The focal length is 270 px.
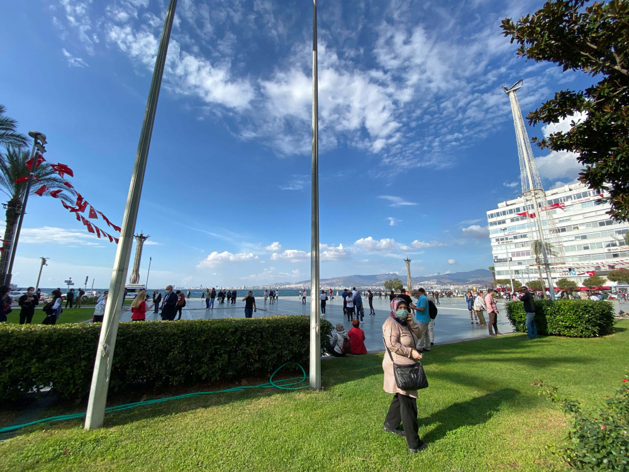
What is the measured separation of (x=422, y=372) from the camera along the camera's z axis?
10.5ft

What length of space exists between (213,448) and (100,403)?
1.73m

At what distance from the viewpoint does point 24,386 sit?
12.9 feet

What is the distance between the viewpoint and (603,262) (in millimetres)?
62031

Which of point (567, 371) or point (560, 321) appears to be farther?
point (560, 321)

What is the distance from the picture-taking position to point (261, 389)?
16.1 feet

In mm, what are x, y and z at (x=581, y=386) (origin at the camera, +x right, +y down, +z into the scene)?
(4685, 2643, 4793)

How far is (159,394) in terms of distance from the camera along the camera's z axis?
4.60 metres

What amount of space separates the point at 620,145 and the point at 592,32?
1492 mm

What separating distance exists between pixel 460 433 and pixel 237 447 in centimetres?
270

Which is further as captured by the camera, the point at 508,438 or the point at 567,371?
the point at 567,371

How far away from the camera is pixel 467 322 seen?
15.2 meters

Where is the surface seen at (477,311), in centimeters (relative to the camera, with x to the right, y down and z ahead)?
(757, 353, 1271)

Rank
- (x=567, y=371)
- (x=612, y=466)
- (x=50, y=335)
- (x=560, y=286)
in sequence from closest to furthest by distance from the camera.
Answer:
(x=612, y=466) → (x=50, y=335) → (x=567, y=371) → (x=560, y=286)

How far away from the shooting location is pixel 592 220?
6425cm

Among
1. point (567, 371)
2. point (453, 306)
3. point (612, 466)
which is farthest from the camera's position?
point (453, 306)

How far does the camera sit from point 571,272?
67.2 meters

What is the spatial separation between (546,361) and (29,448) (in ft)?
30.7

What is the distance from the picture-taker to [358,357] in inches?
283

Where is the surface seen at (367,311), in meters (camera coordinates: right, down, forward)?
(4.20, 6.01, 21.84)

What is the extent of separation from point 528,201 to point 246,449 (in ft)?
219

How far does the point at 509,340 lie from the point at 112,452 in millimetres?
10986
